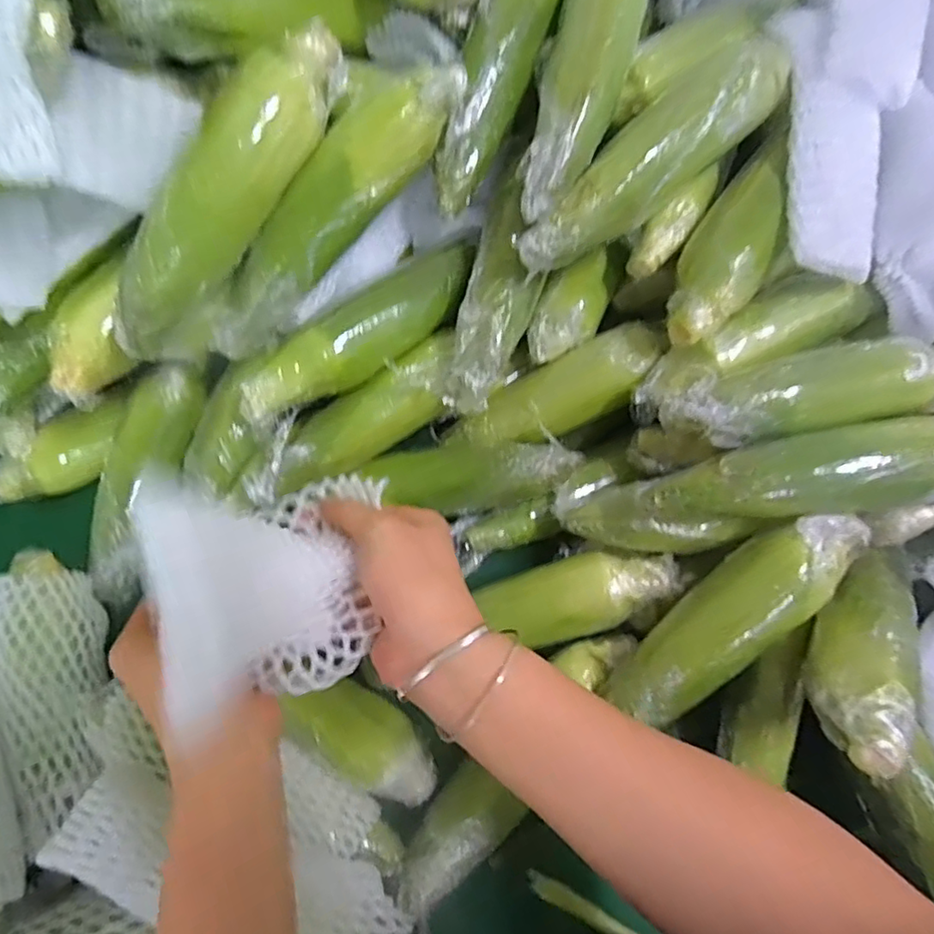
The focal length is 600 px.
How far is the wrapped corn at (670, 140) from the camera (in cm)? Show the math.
Edge pixels: (525, 266), (783, 48)
Physical size ≈ 23.0 cm
Size in the image = √((783 - 525)² + (266 - 48)²) = 338 px
Distance from the camera = focal length · physical size / size in the image = 600 · 23.0 / 338 = 40.8 cm
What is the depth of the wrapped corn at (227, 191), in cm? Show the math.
Edge pixels: (326, 27), (120, 346)
Physical size ≈ 24.0 cm
Size in the image = √((326 - 120)² + (346 - 27)²) = 380 px
Distance from the camera = focal length · physical size / size in the image = 600 · 24.0 / 380 = 37.9 cm
